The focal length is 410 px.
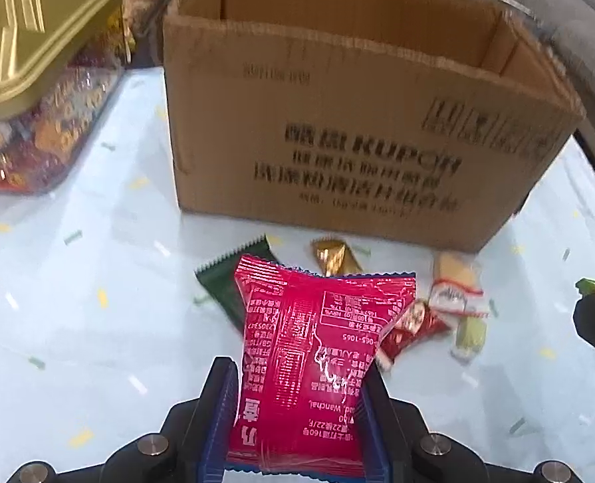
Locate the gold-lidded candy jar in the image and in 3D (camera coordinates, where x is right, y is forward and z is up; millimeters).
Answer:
(26, 66), at (-184, 216, 123)

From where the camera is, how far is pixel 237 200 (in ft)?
0.89

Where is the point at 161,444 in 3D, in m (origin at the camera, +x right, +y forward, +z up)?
(-0.028, 0.072, -0.041)

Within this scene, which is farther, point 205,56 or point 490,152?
point 490,152

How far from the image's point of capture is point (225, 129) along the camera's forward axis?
0.724 feet

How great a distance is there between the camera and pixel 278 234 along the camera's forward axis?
0.29 metres

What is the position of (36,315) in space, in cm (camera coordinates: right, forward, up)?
(-17.2, 22.7, -4.6)

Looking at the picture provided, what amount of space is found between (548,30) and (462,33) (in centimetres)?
116.1

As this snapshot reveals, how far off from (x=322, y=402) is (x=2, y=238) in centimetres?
28.4

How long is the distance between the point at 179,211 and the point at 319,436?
0.740 feet

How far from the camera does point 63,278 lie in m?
0.25

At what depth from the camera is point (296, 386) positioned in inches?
3.92

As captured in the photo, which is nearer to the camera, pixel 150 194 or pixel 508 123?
pixel 508 123

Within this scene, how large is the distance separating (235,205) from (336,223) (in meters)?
0.07

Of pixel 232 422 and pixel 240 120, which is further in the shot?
pixel 240 120

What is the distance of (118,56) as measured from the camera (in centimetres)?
36.1

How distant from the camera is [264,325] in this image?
109mm

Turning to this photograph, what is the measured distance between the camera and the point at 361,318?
11.0cm
